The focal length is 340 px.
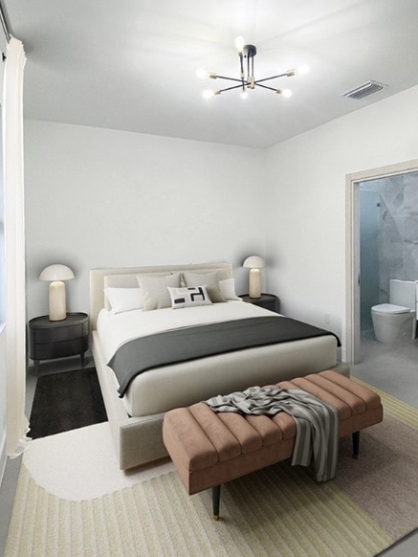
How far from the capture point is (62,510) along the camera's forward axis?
6.32ft

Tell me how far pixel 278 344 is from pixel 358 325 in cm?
158

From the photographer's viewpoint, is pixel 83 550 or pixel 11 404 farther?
pixel 11 404

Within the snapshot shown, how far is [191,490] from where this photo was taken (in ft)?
5.62

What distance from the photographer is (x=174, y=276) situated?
402 centimetres

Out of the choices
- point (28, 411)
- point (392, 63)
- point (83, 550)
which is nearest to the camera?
point (83, 550)

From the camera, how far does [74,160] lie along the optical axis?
3.83 metres

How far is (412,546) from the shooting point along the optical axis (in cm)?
171

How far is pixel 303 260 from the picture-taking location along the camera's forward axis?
4420 mm

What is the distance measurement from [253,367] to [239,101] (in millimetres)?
2478

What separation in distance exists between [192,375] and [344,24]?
246 cm

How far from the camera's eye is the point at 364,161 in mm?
3393

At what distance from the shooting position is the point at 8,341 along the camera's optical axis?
2221 millimetres

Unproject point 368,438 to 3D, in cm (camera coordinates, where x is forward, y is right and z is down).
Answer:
(249, 113, 111)

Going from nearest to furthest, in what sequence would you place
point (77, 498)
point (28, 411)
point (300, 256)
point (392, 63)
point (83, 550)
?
point (83, 550)
point (77, 498)
point (392, 63)
point (28, 411)
point (300, 256)

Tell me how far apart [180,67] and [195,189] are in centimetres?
213

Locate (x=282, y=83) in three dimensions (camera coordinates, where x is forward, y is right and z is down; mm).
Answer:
(2776, 641, -1700)

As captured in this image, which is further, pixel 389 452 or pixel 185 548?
pixel 389 452

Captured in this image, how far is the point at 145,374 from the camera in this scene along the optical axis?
2246mm

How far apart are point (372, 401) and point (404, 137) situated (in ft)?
7.71

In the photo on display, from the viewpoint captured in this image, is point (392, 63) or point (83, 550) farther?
point (392, 63)

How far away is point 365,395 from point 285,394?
512mm

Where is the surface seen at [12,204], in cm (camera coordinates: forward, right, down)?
(217, -129, -49)
